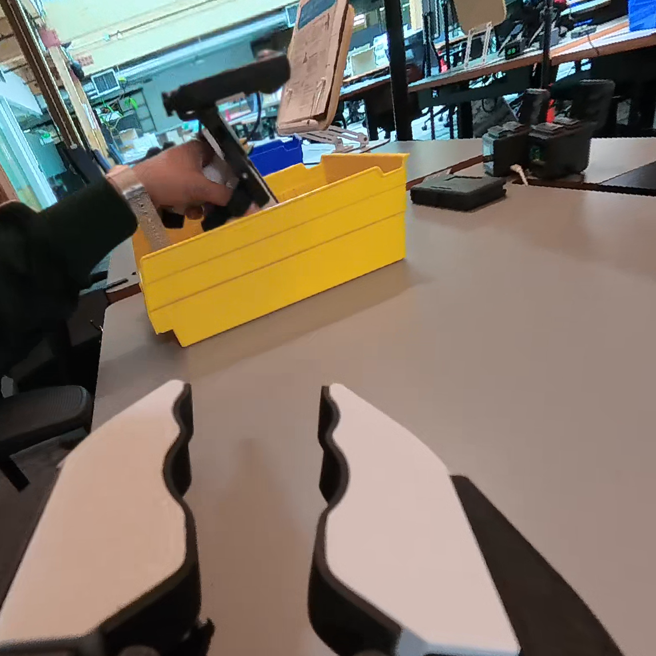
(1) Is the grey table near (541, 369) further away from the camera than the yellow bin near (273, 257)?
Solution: No.
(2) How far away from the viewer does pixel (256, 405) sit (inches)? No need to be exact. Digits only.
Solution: 14
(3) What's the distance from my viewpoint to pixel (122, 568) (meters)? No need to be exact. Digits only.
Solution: 0.06
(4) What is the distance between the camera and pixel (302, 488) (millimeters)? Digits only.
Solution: 254
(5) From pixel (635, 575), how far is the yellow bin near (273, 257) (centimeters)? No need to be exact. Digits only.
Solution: 38
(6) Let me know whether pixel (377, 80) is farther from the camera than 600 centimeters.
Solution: No.
